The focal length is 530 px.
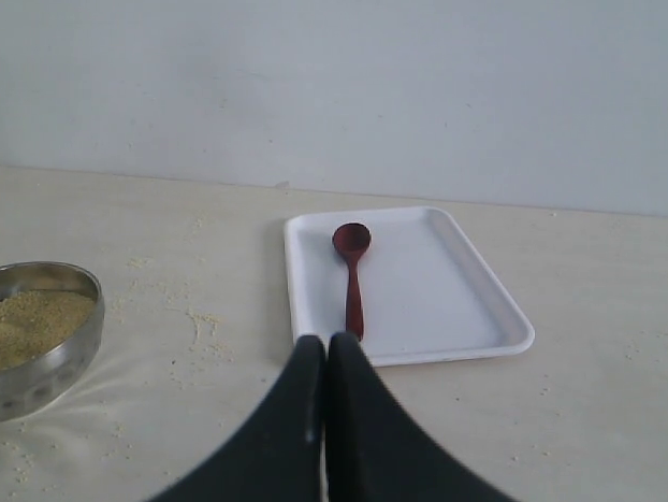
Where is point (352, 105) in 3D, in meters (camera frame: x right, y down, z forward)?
(0.023, -0.177, 0.640)

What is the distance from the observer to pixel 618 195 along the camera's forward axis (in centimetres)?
64.0

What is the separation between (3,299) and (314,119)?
39.1 cm

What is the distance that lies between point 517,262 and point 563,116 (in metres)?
0.184

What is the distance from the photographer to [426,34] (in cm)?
57.9

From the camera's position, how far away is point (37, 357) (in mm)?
334

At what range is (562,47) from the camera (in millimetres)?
560

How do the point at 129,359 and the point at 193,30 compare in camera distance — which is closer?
the point at 129,359

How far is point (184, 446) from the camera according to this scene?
1.172 feet

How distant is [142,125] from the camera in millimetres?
713

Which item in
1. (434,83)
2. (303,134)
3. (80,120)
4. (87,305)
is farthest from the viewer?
(80,120)

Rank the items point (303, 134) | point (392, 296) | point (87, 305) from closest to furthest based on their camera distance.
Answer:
point (87, 305), point (392, 296), point (303, 134)

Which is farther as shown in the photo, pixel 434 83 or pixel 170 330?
pixel 434 83

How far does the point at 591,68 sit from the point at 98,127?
2.042ft

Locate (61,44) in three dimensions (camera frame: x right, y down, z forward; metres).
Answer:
(-0.348, -0.264, 0.670)

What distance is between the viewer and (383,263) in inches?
21.70

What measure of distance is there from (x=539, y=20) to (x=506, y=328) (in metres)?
0.326

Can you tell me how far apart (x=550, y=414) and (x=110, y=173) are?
65.4 centimetres

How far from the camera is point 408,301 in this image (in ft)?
1.619

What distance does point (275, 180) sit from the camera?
0.720 metres

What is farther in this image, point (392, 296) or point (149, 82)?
point (149, 82)

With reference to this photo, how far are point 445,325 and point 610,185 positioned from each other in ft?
1.053

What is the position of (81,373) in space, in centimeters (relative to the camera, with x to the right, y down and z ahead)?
(-18.0, 8.7, 38.3)
